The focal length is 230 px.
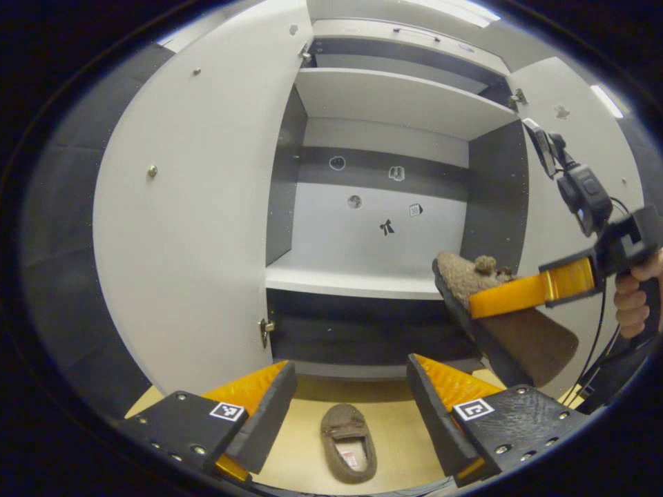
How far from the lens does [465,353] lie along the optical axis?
15.66 inches

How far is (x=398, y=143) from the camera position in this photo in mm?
559

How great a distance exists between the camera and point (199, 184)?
15.9cm

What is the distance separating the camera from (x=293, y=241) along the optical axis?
0.606 m

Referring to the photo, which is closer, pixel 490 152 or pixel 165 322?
pixel 165 322

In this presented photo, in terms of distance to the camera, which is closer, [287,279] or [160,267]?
[160,267]

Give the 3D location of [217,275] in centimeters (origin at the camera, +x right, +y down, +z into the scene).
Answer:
(-11.9, 3.1, 20.5)

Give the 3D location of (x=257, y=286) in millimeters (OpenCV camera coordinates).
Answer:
(-114, 66, 318)

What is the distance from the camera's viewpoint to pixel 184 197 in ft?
0.465

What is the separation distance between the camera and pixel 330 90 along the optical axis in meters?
0.408

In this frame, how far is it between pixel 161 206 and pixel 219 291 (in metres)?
0.128

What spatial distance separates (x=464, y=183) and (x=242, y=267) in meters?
0.673

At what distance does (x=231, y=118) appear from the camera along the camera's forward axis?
0.173 metres

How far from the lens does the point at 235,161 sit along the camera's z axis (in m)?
0.210

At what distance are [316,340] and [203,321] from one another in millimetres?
341

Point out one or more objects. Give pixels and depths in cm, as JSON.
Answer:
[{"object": "white shelf", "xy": [351, 281], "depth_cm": 39.3}]

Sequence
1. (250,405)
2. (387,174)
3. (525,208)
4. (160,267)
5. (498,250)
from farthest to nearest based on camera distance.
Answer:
(387,174) > (498,250) > (525,208) > (160,267) > (250,405)

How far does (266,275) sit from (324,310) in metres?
0.268
